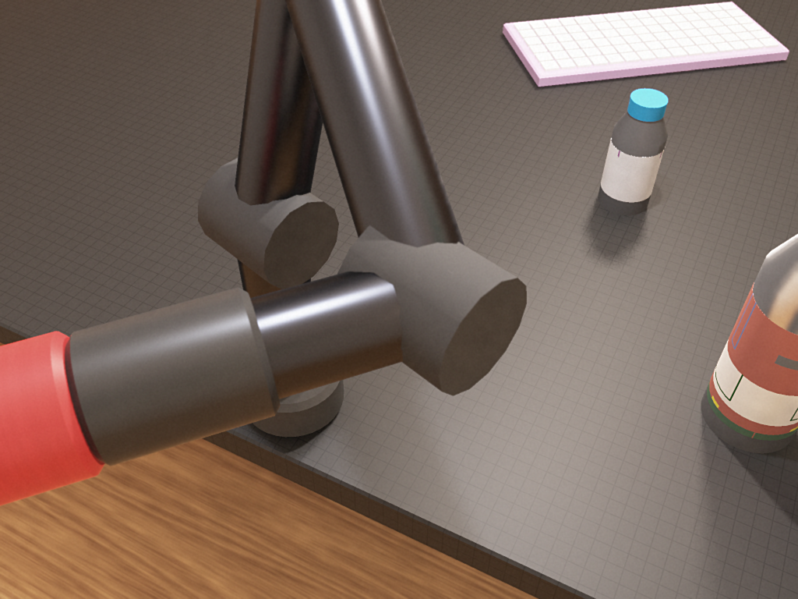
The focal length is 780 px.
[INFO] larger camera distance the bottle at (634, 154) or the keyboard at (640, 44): The keyboard
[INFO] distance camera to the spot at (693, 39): 90.4 cm
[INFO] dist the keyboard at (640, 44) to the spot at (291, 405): 63.4 cm
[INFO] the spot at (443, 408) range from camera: 54.9 cm
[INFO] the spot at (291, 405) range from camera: 50.7 cm
